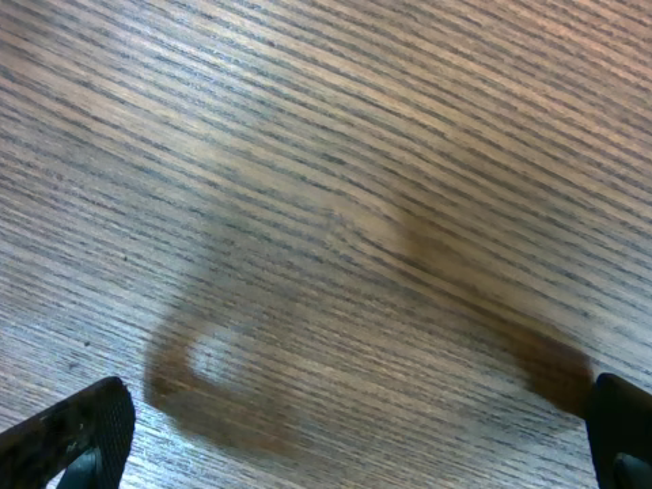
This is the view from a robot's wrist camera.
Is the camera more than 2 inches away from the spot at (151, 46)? yes
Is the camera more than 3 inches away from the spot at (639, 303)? yes
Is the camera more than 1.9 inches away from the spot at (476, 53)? yes
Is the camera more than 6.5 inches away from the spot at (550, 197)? no
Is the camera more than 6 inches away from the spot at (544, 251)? no
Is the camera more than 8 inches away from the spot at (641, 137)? no
